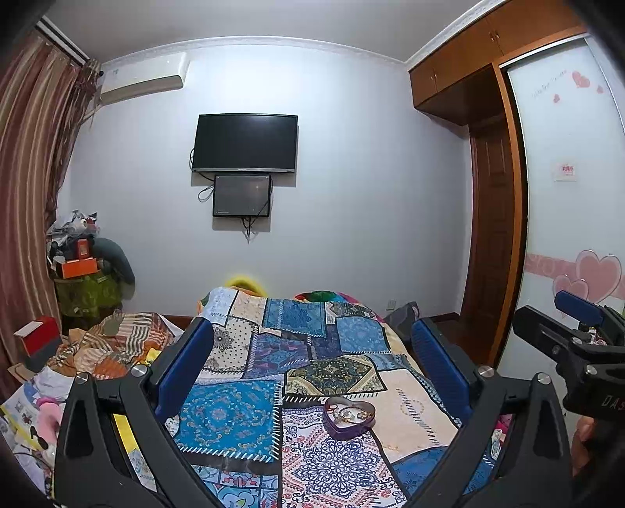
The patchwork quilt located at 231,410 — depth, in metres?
Approximately 0.394 m.
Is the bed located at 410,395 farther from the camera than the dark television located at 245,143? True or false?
false
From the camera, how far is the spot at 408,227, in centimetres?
Roughly 189.5 cm from the viewpoint.
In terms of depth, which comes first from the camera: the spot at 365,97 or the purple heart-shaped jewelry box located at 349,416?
The purple heart-shaped jewelry box located at 349,416 is nearer the lens.
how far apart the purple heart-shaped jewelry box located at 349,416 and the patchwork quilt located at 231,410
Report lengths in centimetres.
My estimate is 23.7 cm.
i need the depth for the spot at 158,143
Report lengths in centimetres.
Looks like 139.9 cm.
